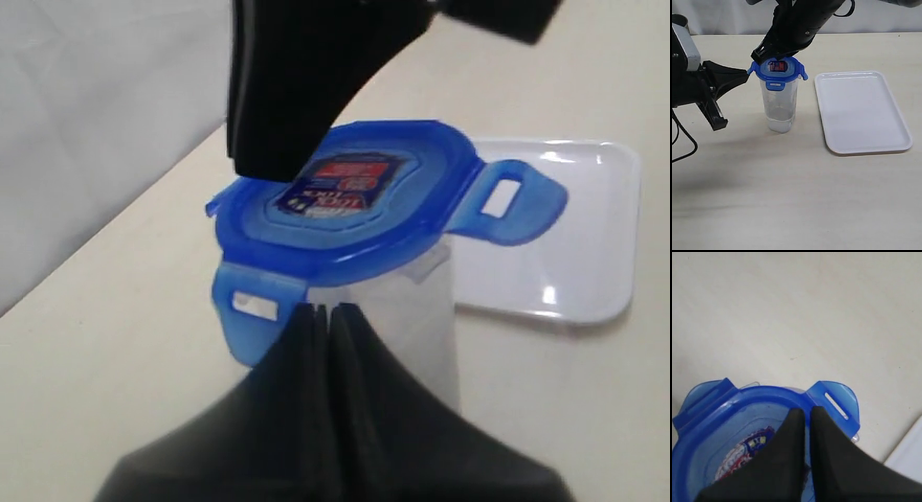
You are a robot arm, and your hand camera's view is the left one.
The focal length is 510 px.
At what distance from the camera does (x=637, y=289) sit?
31.5 centimetres

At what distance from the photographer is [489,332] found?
1.043ft

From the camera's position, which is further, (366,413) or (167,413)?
(167,413)

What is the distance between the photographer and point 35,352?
1.336 ft

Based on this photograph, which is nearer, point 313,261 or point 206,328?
point 313,261

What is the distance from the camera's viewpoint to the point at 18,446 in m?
0.337

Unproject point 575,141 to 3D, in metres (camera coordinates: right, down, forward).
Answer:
(0.203, -0.072, 0.435)

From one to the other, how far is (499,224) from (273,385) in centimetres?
8.5

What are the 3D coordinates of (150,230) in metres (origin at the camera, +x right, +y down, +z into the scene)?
(-0.177, 0.003, 0.504)

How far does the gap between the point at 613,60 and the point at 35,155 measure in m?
0.575

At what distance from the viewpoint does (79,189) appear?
516mm

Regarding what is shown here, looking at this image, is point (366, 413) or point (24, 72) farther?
point (24, 72)

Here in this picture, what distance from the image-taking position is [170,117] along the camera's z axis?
0.603m

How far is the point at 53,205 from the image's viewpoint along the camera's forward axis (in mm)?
496

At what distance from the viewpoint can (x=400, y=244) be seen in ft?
0.444

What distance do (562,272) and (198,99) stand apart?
47.2 cm

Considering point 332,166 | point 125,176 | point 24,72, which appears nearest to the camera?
point 332,166

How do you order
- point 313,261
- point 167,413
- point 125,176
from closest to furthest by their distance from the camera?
1. point 313,261
2. point 167,413
3. point 125,176

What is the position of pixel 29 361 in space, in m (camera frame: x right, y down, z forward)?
(-0.233, 0.103, 0.400)

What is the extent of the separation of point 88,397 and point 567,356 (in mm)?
309

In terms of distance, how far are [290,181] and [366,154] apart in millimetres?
29

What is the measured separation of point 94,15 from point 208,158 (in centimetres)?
17.9

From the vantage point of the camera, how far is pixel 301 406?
0.073 m
